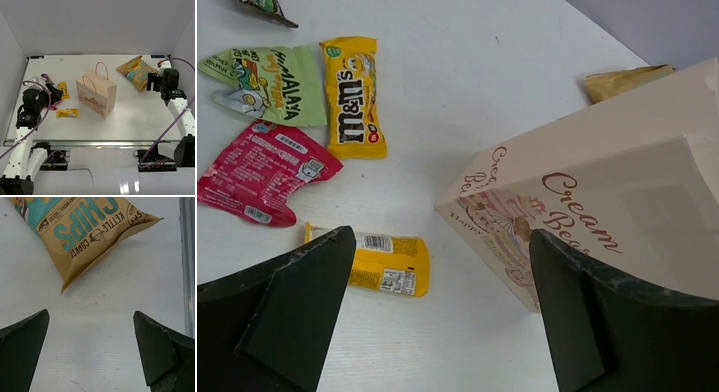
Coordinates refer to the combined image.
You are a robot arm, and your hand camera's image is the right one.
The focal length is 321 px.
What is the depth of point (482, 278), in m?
0.409
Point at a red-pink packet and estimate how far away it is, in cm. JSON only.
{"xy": [267, 170], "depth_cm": 28.8}
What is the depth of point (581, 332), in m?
0.089
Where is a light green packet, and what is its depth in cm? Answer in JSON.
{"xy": [275, 82], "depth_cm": 30.7}
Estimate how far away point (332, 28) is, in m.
0.357
